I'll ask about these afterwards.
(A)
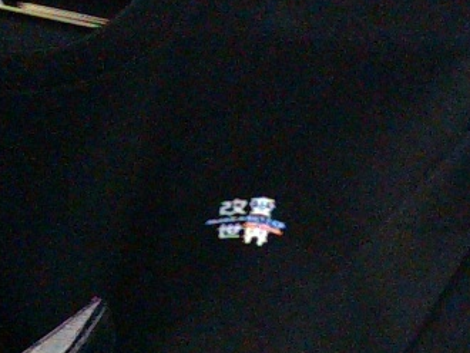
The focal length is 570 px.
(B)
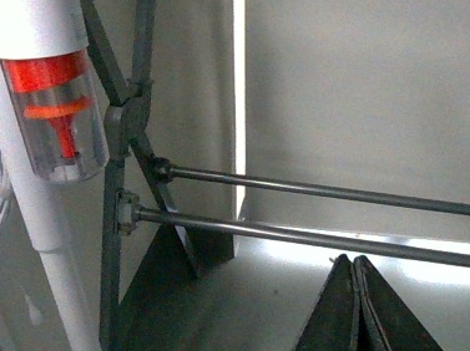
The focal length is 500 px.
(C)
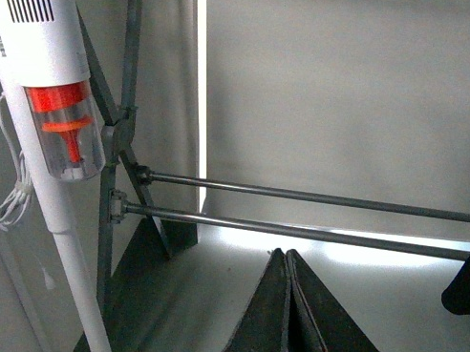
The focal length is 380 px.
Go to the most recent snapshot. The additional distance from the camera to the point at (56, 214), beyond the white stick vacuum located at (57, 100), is 0.087m.
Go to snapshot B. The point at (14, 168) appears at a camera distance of 0.601m.
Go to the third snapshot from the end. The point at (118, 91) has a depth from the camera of 0.241m.
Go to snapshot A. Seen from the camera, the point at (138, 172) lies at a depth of 0.262m.
